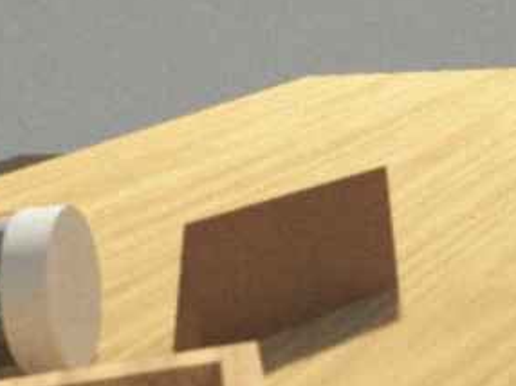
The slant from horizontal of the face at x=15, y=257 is 49°.
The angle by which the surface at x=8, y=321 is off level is 89°.
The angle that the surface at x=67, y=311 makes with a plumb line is 0°.
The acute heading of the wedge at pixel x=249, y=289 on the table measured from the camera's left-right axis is 36°.
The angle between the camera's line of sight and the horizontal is 13°.
